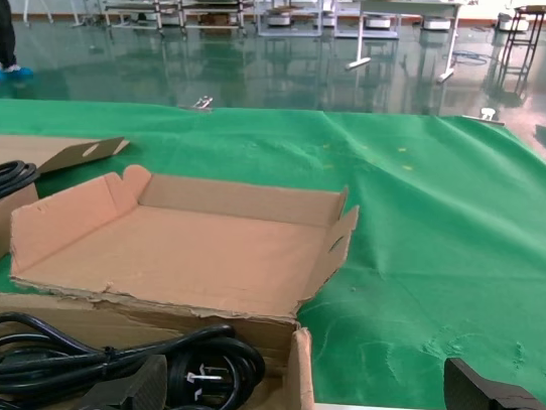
Estimate how far from the lens the point at (30, 192) is. Measure in cm.
~42.1 centimeters.
What's the z-distance of the point at (519, 236) from the camera? Measure in cm.
~39.2 centimeters.
Give the 3D distance separating the point at (154, 365) and the point at (23, 38). Measure in cm.
~620.2 centimeters.
Depth estimate for the point at (154, 365), please. Measure in cm.
~13.5 centimeters.
closer to camera: the point at (23, 38) or the point at (128, 97)?
The point at (128, 97).
delta depth the point at (492, 38) vs the point at (176, 123)? Measure in cm.
~383.2 centimeters.
In the actual world, the point at (176, 123) is how far from the point at (30, 192)? Measure in cm.
~31.0 centimeters.
